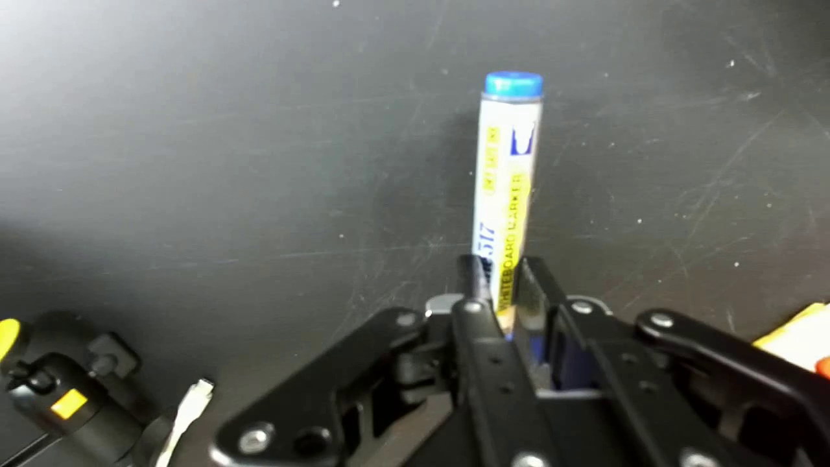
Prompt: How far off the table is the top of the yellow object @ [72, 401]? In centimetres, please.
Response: 3.6

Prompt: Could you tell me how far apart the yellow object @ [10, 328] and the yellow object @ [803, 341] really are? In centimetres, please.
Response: 36.6

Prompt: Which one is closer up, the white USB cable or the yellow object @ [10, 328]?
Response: yellow object

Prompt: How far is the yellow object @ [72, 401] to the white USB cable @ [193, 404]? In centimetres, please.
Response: 5.4

